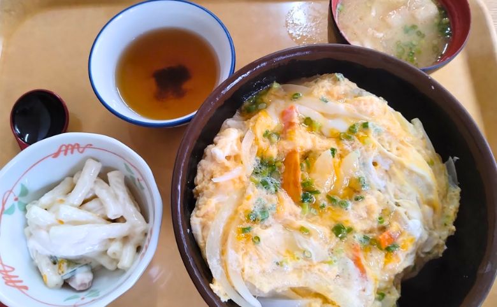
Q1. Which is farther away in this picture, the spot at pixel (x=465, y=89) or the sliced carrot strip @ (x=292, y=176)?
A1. the spot at pixel (x=465, y=89)

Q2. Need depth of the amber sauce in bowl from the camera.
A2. 39.9 cm

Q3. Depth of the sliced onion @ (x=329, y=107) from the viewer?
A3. 30.4 cm

